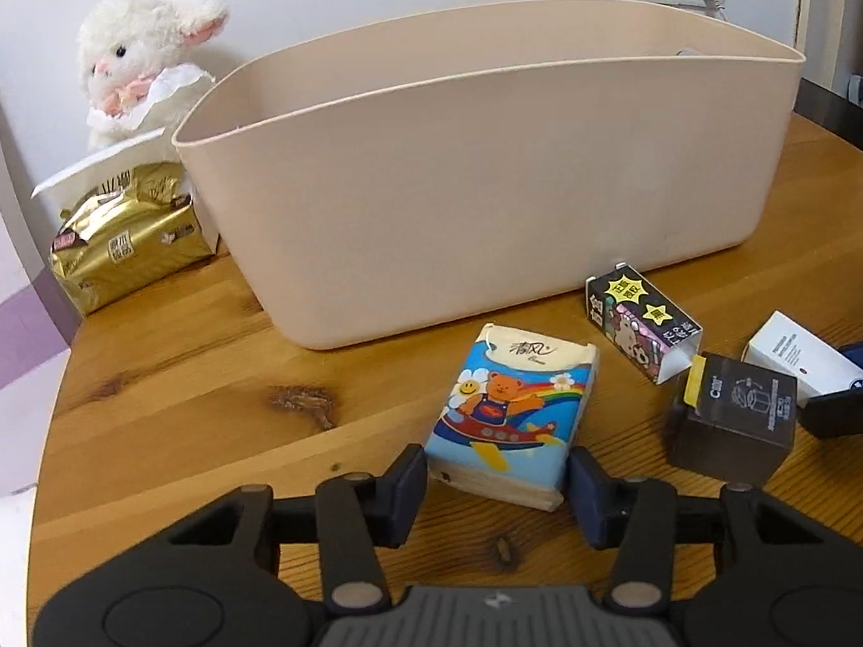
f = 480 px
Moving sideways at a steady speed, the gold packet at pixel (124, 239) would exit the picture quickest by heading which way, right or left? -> left
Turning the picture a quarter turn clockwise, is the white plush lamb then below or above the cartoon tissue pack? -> above
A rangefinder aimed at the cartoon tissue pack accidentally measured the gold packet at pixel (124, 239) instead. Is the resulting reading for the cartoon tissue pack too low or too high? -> too high
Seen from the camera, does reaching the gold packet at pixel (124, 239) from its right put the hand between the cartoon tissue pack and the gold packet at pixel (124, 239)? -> yes
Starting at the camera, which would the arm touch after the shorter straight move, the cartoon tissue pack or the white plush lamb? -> the cartoon tissue pack
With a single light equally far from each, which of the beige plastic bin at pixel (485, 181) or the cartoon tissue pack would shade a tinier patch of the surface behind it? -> the cartoon tissue pack
